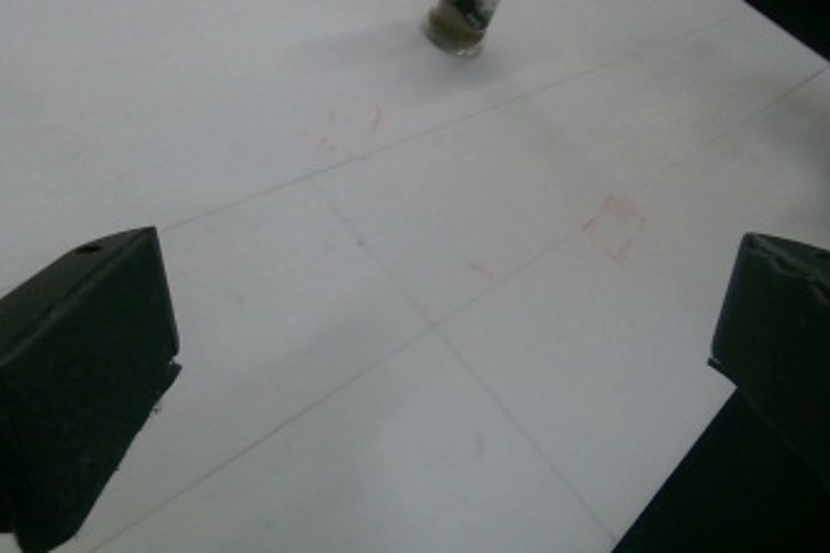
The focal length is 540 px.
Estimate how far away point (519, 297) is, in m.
0.250
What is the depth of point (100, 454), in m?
0.070
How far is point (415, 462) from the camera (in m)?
0.194
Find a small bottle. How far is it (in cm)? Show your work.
Position in the image: (449, 36)
Endpoints: (424, 28), (484, 28)
Span in pixels = 484 − 424 = 60 px
Real span ≈ 3.7 cm
Depth = focal length × real span ÷ span in pixels = 540 × 3.7 ÷ 60 = 33.3 cm
